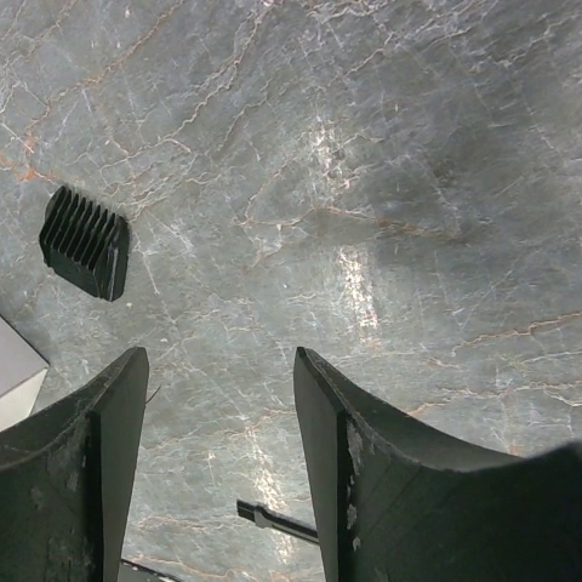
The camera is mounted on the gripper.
### To slide the black comb guard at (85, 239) away from the centre of the photo, which side of it should you push on, left or right?
A. left
B. right
B

### If the photo were rotated a quarter turn counterclockwise, would the black comb guard end up nearer the bottom or top?
A. bottom
B. top
A

